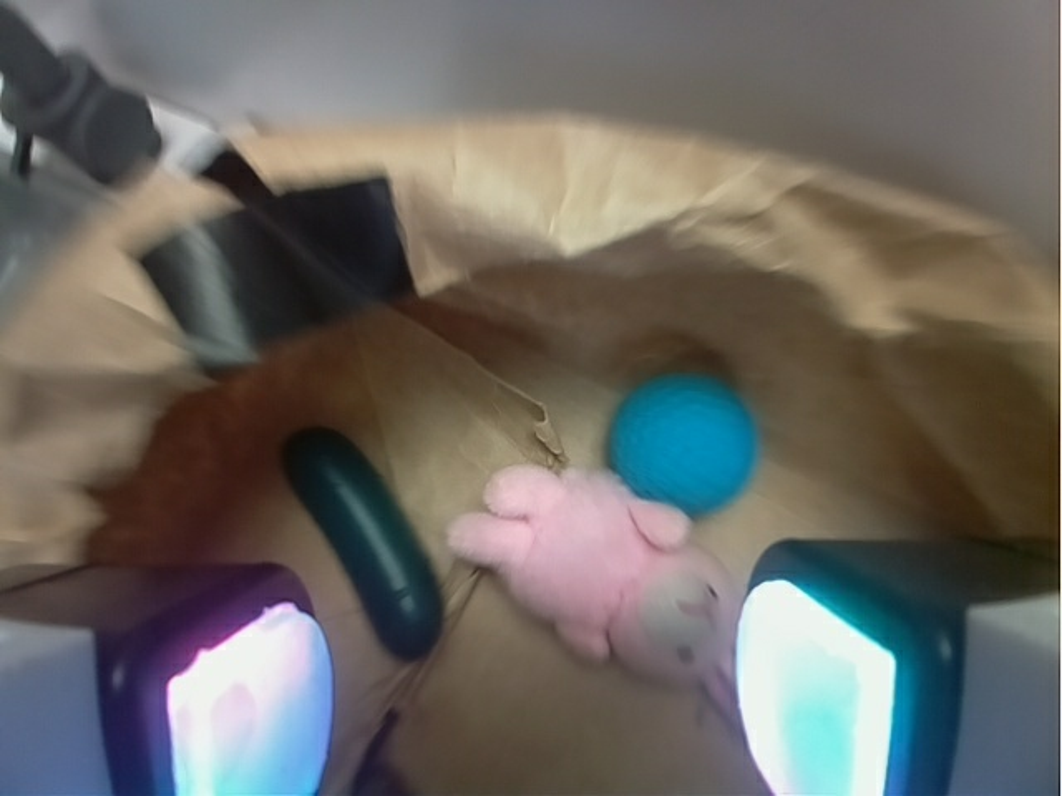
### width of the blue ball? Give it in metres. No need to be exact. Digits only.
0.04

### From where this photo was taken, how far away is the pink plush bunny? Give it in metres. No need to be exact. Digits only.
0.14

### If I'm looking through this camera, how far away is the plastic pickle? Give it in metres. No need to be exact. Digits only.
0.15

